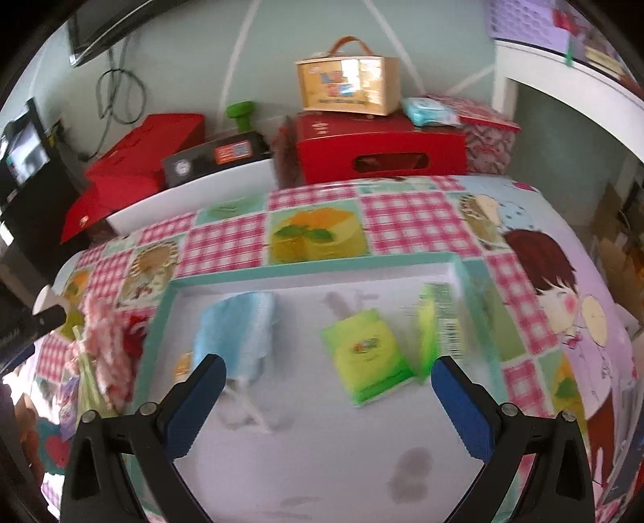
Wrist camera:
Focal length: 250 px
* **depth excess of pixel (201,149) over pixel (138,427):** 28.3 cm
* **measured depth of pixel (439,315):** 14.9 cm
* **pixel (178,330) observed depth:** 22.0 cm
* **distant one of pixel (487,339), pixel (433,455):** Pixel (487,339)
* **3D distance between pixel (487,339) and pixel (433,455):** 9.5 cm
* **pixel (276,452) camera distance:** 14.8 cm
